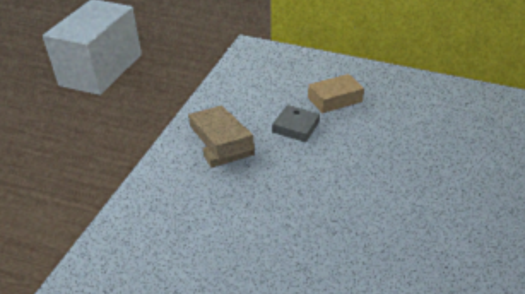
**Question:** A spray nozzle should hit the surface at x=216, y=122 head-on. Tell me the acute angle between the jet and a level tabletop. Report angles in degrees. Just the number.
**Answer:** 78

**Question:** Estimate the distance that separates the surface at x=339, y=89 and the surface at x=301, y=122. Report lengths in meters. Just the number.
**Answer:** 0.108

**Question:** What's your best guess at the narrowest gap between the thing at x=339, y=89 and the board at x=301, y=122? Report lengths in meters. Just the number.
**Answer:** 0.026

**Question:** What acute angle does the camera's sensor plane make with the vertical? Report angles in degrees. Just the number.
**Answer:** 40

